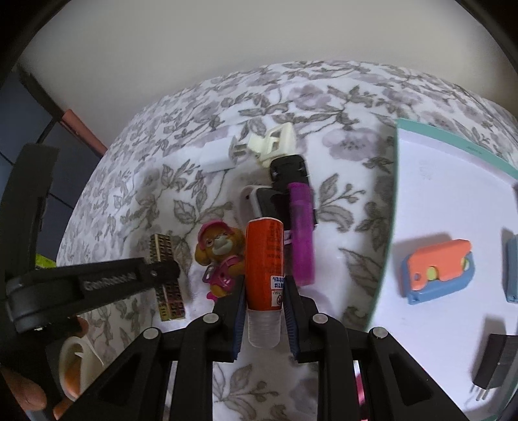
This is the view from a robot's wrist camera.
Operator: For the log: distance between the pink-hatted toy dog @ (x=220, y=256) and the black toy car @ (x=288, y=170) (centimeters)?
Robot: 9.4
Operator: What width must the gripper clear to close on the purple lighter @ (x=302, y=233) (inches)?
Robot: 0.7
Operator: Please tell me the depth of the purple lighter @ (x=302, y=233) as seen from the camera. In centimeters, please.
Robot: 15.0
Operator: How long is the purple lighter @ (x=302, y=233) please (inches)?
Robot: 3.1
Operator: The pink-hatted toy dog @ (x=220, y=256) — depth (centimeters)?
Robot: 16.3
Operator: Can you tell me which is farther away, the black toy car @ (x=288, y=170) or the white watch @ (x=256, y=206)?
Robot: black toy car
